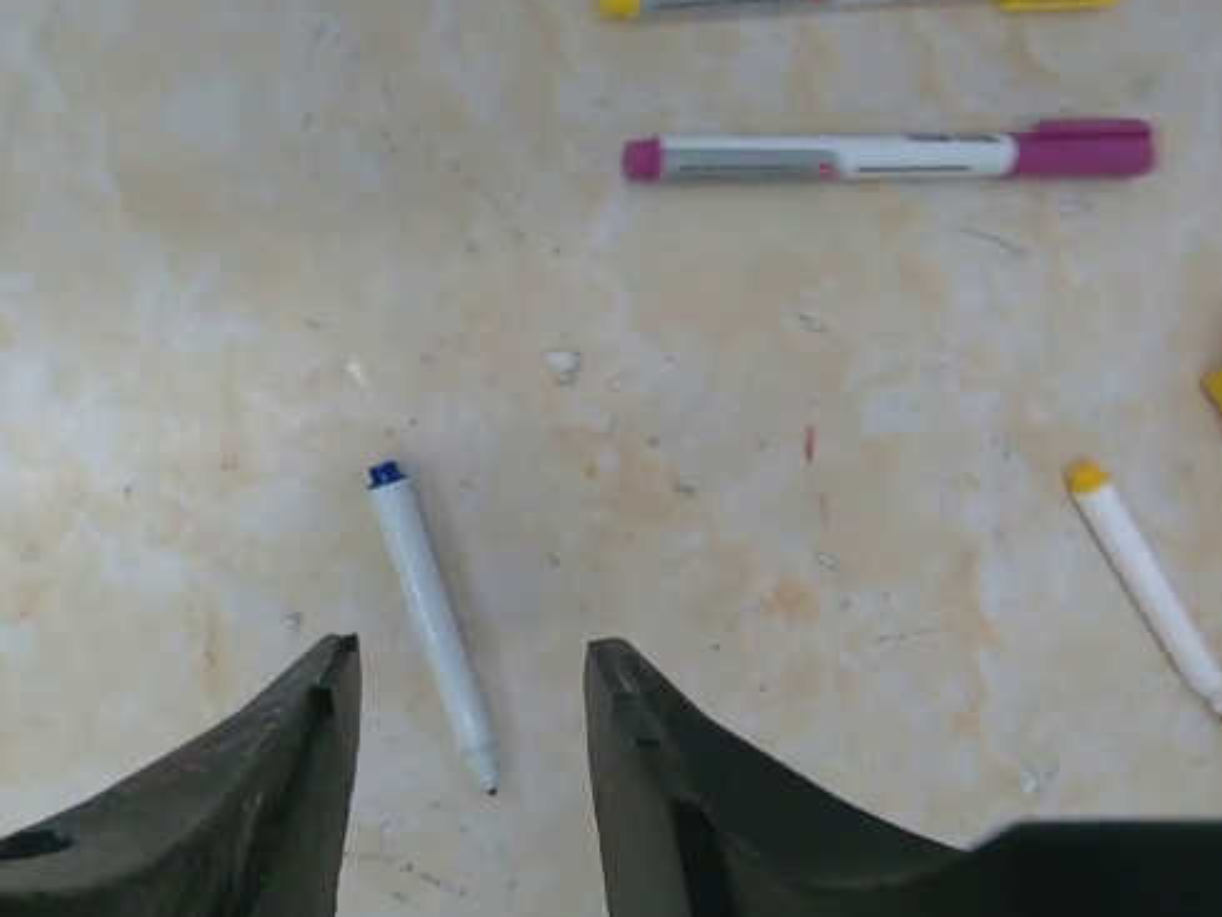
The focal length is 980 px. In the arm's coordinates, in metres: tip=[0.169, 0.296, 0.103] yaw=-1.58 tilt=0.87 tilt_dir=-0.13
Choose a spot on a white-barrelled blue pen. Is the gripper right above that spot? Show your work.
White-barrelled blue pen: pixel (391, 493)
Spot straight below the gripper: (424, 599)
Gap right in the image ~ -0.009 m
Gap up in the image ~ 0.025 m
Image right, in the arm's axes = (cos(yaw), sin(yaw)) = (cos(-1.58), sin(-1.58)) = (-0.009, -1.000)
Image up, in the arm's axes = (-sin(yaw), cos(yaw)) = (1.000, -0.009)
Move = gap right * image right + gap up * image up = -0.009 * (-0.009, -1.000) + 0.025 * (1.000, -0.009) = (0.025, 0.009) m
Goal = tip + move = (0.169, 0.296) + (0.025, 0.009) = (0.194, 0.305) m
Length of the move = sqrt(0.025**2 + 0.009**2) = 0.027 m
Lined up (within 0.02 m)? 0.027 >= 0.02, so no
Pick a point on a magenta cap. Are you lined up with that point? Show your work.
Magenta cap: pixel (1058, 148)
Spot straight below the gripper: (424, 599)
Gap right in the image ~ 0.158 m
Gap up in the image ~ 0.114 m
Image right, in the arm's axes = (cos(yaw), sin(yaw)) = (cos(-1.58), sin(-1.58)) = (-0.009, -1.000)
Image up, in the arm's axes = (-sin(yaw), cos(yaw)) = (1.000, -0.009)
Move = gap right * image right + gap up * image up = 0.158 * (-0.009, -1.000) + 0.114 * (1.000, -0.009) = (0.113, -0.159) m
Goal = tip + move = (0.169, 0.296) + (0.113, -0.159) = (0.282, 0.137) m
Length of the move = sqrt(0.113**2 + (-0.159)**2) = 0.195 m
Lined up (within 0.02 m)? 0.195 >= 0.02, so no
